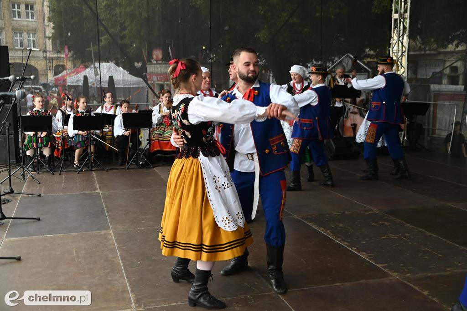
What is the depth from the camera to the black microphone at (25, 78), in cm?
482.4
